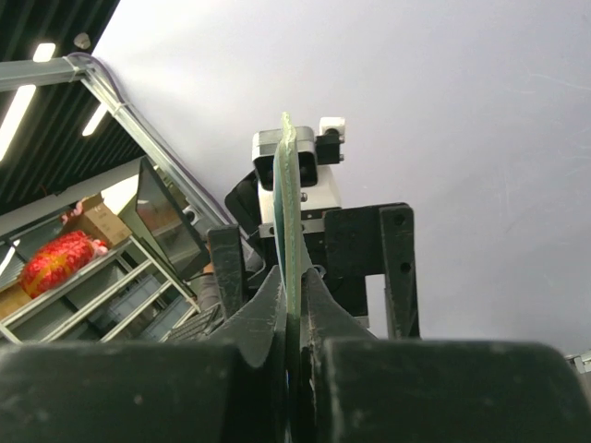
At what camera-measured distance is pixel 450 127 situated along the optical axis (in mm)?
589

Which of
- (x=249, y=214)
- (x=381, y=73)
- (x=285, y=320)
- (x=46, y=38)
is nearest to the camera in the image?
(x=285, y=320)

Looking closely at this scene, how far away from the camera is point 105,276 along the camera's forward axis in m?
4.098

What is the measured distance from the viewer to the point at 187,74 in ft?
2.302

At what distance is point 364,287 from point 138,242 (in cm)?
442.8

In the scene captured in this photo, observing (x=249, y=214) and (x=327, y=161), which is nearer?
(x=327, y=161)

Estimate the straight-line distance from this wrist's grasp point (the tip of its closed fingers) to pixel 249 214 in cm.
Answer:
22.2

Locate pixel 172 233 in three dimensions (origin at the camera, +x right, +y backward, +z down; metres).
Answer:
(-0.229, -0.747, 0.022)

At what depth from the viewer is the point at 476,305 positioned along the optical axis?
0.702 meters

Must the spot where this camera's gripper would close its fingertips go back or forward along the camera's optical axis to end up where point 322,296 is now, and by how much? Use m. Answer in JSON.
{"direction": "back", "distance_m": 0.040}

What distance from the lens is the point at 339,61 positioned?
603mm

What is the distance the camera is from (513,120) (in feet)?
1.822

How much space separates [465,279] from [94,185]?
15.133 feet

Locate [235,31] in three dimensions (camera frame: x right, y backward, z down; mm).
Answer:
(-94, -638, -302)

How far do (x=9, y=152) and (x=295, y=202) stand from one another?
377.7cm

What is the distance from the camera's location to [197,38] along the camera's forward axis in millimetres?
666

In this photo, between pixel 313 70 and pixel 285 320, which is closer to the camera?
pixel 285 320

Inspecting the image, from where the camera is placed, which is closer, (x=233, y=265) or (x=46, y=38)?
(x=233, y=265)

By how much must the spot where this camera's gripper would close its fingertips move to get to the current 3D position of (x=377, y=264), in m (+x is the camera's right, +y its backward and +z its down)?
(0.058, -0.128, 0.010)

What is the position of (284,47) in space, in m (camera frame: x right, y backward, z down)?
(-0.016, -0.623, -0.271)

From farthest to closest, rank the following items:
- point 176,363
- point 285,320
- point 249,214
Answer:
point 249,214, point 285,320, point 176,363

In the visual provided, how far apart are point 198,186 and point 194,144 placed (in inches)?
3.23

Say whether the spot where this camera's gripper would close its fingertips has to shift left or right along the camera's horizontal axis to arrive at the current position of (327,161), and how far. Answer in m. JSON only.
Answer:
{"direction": "right", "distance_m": 0.023}

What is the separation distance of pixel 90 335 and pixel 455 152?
393.3 cm

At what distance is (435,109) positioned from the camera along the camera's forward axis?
586 millimetres

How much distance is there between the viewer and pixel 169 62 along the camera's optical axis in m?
0.705

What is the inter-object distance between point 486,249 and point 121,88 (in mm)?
722
